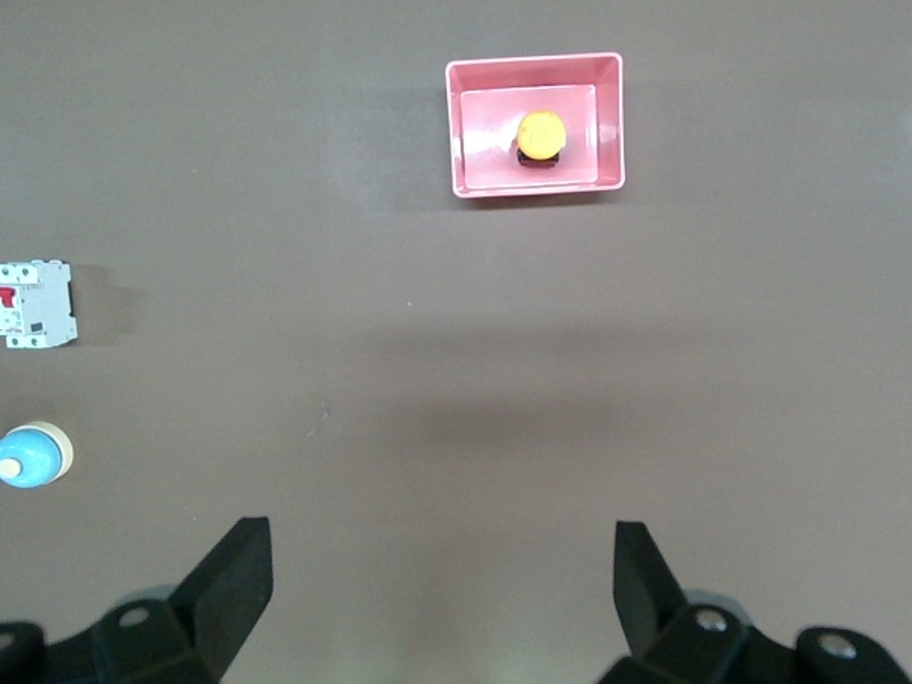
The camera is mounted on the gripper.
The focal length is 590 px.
* **Wrist image vertical direction from the tool axis for the yellow button:** up
* **L/R of the yellow button w.r.t. gripper:** right
